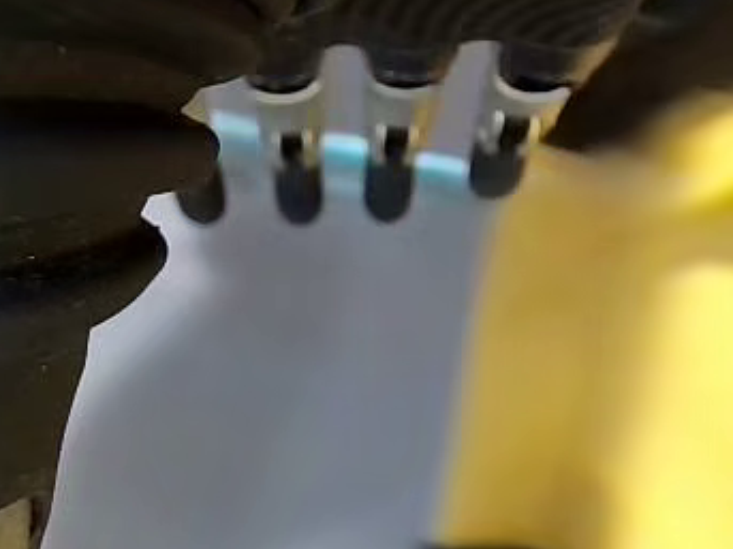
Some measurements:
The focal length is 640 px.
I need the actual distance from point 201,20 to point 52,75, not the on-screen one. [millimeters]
Approximately 16mm
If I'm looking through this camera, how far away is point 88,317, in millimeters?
Approximately 61mm
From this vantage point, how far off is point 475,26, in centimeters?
Approximately 10.1cm
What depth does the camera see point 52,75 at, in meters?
Approximately 0.051m
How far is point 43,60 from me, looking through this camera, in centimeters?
Approximately 4.9cm
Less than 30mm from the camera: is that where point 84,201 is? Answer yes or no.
No
